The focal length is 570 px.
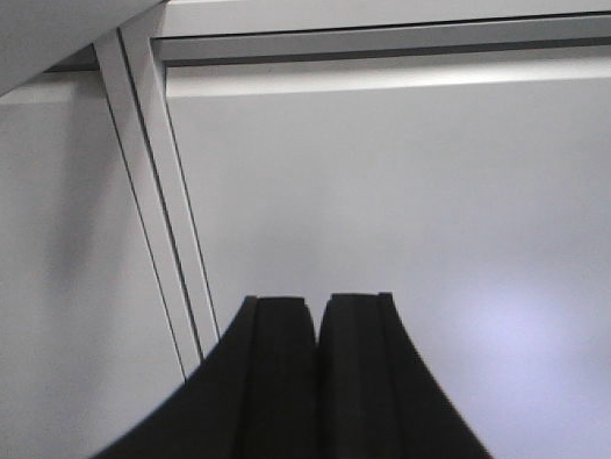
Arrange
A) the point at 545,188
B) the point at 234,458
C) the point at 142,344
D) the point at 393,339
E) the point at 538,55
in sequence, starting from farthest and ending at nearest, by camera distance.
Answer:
the point at 142,344, the point at 545,188, the point at 538,55, the point at 393,339, the point at 234,458

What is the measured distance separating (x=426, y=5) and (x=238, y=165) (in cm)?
18.7

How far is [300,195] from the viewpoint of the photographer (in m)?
0.467

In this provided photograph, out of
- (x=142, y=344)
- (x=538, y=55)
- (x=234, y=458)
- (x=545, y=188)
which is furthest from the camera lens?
(x=142, y=344)

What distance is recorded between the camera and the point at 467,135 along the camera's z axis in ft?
1.388

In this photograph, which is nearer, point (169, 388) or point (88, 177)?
point (88, 177)

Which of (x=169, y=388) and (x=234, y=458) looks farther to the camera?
(x=169, y=388)

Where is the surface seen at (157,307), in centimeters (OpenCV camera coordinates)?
(-14.0, 7.3, 55.3)

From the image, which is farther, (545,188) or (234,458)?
(545,188)

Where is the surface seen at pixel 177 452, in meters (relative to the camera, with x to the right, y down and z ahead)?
(-0.015, 0.026, 0.069)

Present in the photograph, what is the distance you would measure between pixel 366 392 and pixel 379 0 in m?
0.337

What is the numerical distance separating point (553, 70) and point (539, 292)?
0.666 ft

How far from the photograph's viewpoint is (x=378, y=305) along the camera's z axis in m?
0.110

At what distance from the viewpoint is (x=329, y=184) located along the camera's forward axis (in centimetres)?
45.8

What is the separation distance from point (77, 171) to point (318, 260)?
0.214m

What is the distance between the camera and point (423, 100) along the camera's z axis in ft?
1.345

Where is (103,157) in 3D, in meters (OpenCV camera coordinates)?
(-0.161, -0.058, 0.460)

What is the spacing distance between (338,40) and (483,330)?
0.992ft

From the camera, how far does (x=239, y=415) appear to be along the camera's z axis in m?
0.077

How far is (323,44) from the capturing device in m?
0.396

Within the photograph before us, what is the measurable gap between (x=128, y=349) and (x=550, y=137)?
17.21 inches

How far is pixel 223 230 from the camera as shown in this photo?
1.625 ft

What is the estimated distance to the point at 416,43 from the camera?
0.388 metres
